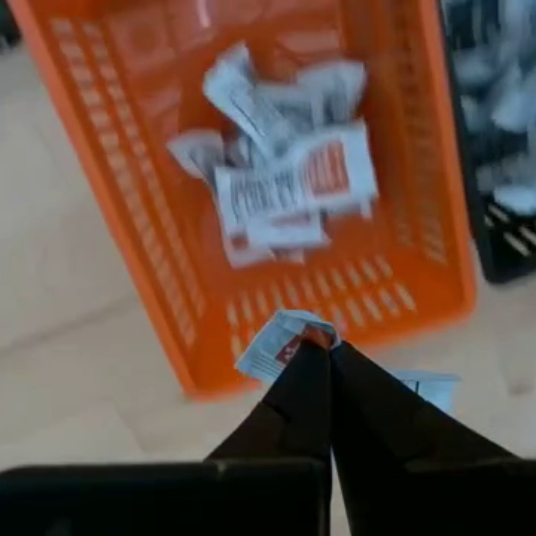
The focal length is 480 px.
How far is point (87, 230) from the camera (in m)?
0.205
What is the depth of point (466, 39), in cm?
18.1
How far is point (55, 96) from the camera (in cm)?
13.3
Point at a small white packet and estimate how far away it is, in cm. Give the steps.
Location: (322, 179)
Endpoints: (218, 194), (370, 159)
Span in the image = √((370 − 218)² + (194 − 159)²) = 156 px
Real span ≈ 6.2 cm
Depth = focal length × real span ÷ span in the image = 480 × 6.2 ÷ 156 = 19.1 cm
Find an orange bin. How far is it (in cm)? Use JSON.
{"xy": [127, 52], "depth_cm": 17.9}
